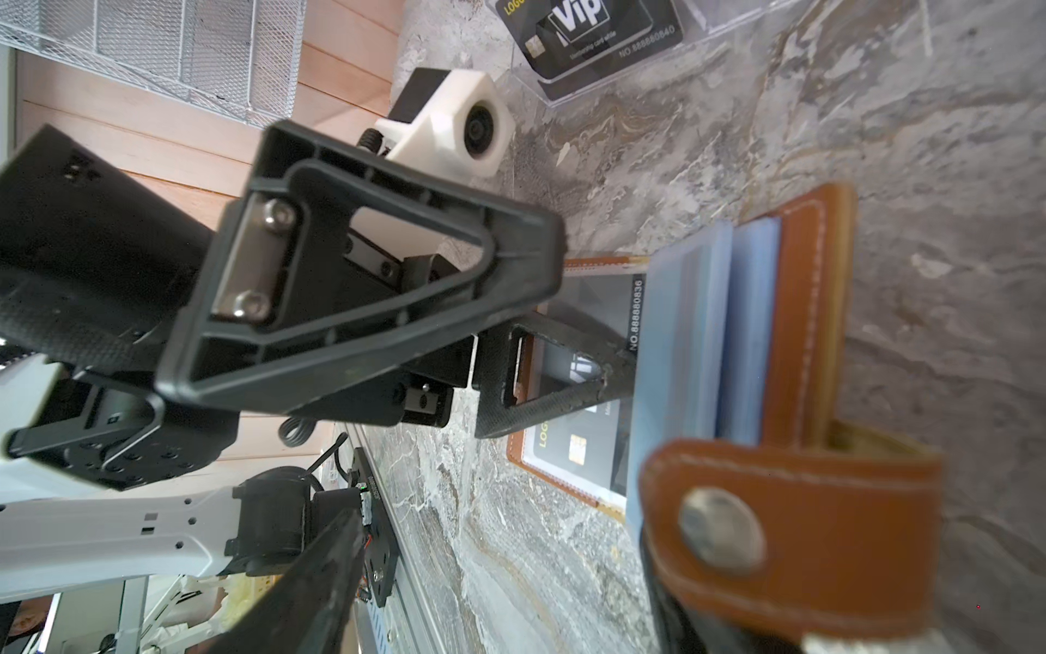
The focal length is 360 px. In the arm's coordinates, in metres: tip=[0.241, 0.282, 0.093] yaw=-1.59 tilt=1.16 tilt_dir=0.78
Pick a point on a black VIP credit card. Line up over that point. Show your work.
Black VIP credit card: pixel (572, 37)
Where the gripper would land: (676, 491)
Offset right in the image ≈ -0.013 m
Offset up in the image ≈ 0.192 m
Image right, in the arm's axes = (cos(yaw), sin(yaw)) = (cos(-1.59), sin(-1.59)) = (-0.019, -1.000)
Image up, in the arm's axes = (-sin(yaw), cos(yaw)) = (1.000, -0.019)
Move = offset right × image right + offset up × image up = -0.013 × (-0.019, -1.000) + 0.192 × (1.000, -0.019) = (0.192, 0.009) m
Target = tip + move = (0.241, 0.282) + (0.192, 0.009) = (0.433, 0.291) m
Length of the move = √(0.192² + 0.009²) = 0.192 m
Lined up before the move (within 0.02 m)? 0.192 ≥ 0.02, so no
